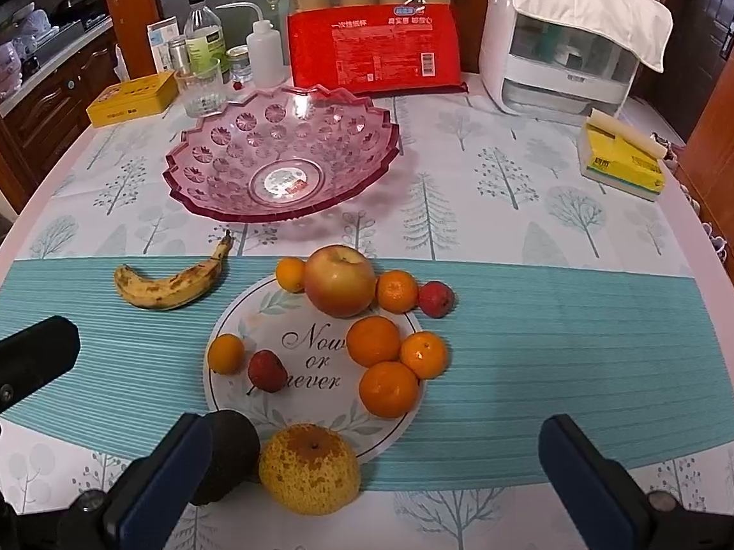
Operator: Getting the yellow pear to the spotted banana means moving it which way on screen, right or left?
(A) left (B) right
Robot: A
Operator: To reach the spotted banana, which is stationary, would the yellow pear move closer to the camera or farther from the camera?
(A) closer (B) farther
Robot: B
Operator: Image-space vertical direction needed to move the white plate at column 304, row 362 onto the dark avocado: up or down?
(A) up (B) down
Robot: B
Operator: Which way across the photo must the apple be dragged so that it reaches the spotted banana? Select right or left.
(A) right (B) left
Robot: B
